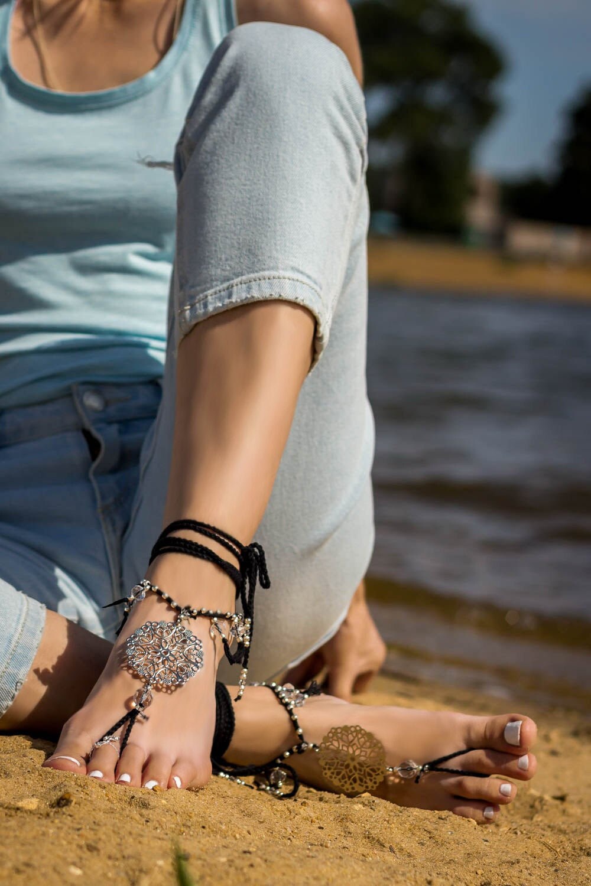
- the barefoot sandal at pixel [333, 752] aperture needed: 7.6 cm
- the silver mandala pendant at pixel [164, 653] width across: 4.7 cm
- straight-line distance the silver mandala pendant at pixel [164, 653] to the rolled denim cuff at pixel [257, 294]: 22.7 cm
